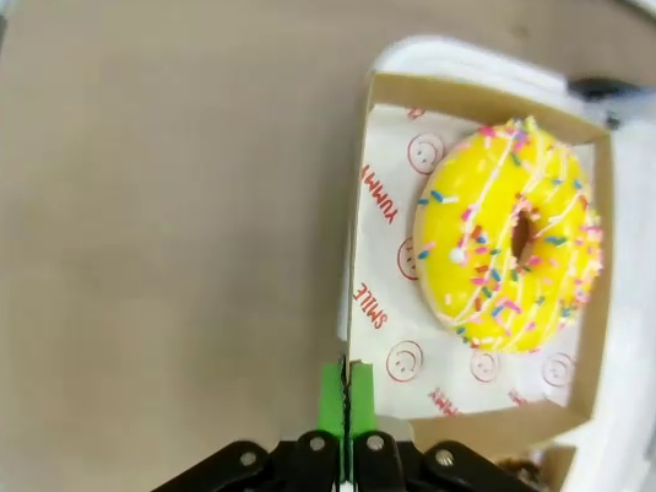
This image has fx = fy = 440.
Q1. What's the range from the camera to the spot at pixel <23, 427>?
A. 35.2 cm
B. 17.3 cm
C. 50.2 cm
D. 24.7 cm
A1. D. 24.7 cm

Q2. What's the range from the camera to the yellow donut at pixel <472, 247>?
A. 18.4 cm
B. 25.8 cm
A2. A. 18.4 cm

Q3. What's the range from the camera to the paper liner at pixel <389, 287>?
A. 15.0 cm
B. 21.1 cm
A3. B. 21.1 cm

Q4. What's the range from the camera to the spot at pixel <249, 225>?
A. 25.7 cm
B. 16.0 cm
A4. A. 25.7 cm

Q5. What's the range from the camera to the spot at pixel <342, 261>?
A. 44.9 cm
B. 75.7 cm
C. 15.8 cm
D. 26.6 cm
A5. D. 26.6 cm

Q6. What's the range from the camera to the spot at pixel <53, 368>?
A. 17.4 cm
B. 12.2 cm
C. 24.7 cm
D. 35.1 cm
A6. C. 24.7 cm

